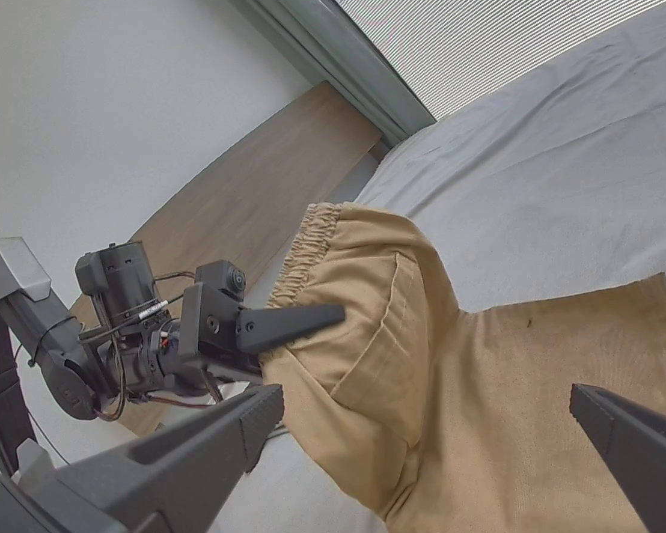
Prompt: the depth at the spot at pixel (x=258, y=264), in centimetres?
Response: Roughly 108.4 cm

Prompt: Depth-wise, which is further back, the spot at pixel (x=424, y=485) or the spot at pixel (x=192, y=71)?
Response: The spot at pixel (x=192, y=71)

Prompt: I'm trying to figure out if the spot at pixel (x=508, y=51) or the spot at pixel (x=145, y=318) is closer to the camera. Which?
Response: The spot at pixel (x=145, y=318)

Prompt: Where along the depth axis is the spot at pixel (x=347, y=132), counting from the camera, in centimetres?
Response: Roughly 133.9 cm

